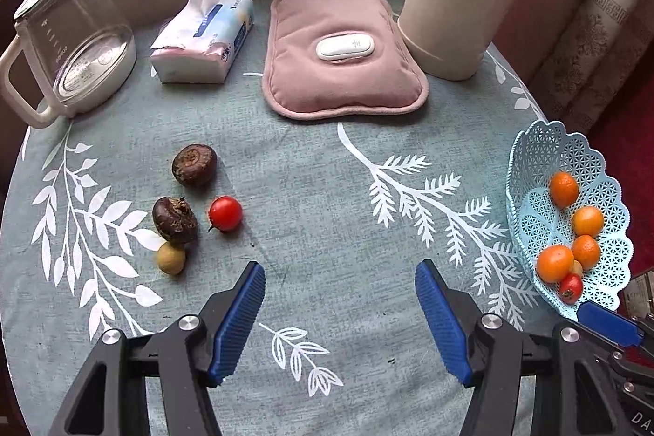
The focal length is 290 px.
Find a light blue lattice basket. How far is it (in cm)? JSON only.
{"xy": [543, 151], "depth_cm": 26.6}
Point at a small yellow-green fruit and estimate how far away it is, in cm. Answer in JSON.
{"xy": [170, 256], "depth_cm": 19.3}
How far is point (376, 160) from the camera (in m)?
0.262
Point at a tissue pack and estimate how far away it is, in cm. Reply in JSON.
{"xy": [196, 48], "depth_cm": 25.0}
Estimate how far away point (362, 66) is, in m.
0.271
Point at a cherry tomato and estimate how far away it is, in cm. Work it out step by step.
Position in the image: (225, 212)
Opposite edges: (225, 195), (225, 231)
Apparent size = 231 − 195 = 36 px
True size ≈ 2.8 cm
Depth = focal length × true size ÷ apparent size = 290 × 2.8 ÷ 36 = 22.6 cm
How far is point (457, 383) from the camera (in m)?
0.188
